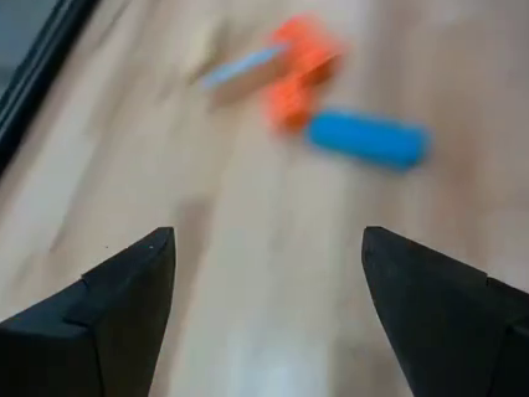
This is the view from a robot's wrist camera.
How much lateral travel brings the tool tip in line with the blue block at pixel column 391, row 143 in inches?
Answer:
right 3.8 inches
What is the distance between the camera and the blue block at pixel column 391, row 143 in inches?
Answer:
10.4 inches
